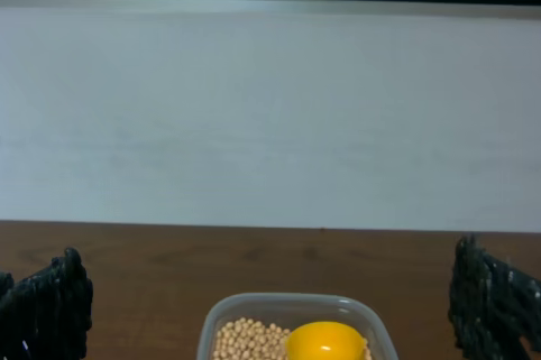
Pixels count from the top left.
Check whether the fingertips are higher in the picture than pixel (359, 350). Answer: Yes.
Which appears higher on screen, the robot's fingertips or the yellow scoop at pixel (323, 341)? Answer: In the photo, the robot's fingertips appear higher than the yellow scoop at pixel (323, 341).
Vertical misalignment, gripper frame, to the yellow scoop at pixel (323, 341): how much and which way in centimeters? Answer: Approximately 21.2 cm down.
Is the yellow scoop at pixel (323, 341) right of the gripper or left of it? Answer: Confirmed: right.
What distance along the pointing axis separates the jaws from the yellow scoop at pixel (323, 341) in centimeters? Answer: Around 15.3 cm forward.
